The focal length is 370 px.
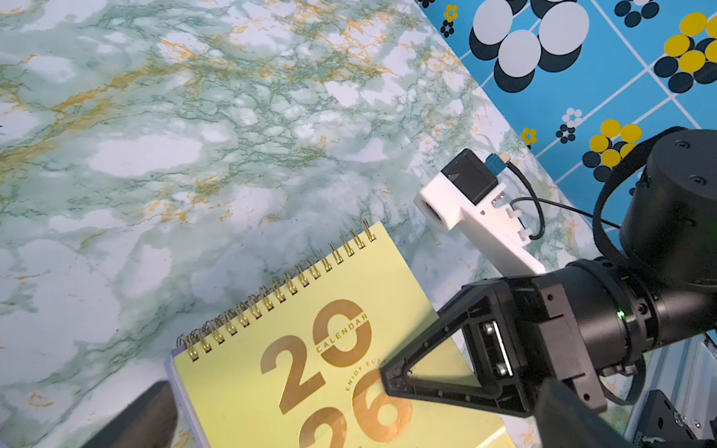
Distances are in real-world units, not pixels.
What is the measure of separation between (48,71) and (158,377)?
0.257 meters

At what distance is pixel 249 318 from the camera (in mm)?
236

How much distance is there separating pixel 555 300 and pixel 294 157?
274 mm

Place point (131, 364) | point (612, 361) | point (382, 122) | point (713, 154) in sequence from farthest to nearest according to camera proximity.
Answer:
point (382, 122) → point (131, 364) → point (612, 361) → point (713, 154)

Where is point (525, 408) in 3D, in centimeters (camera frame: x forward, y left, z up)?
(20.6, -8.8, -9.0)

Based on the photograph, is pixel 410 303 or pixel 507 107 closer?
pixel 410 303

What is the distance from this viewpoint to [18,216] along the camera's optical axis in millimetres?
247

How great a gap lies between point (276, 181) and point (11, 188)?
7.75 inches

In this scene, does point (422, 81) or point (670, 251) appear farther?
point (422, 81)

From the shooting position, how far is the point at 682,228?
183 millimetres

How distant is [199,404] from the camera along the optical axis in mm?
223

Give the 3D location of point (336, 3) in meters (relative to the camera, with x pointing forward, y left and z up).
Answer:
(0.559, 0.035, 0.330)

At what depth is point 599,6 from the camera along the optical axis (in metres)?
0.572

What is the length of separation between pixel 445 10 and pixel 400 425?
2.503 ft

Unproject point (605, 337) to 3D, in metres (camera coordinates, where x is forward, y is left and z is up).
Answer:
(0.208, -0.133, -0.056)

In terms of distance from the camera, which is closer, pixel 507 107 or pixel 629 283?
pixel 629 283

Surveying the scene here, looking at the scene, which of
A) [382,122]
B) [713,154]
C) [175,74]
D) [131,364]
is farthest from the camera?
[382,122]

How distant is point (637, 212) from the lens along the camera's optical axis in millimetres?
208

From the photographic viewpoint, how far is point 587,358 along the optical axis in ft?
0.626

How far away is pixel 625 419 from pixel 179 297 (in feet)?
1.620

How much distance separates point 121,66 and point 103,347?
240 millimetres

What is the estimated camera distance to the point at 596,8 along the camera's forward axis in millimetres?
576

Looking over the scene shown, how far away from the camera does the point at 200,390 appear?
0.739ft
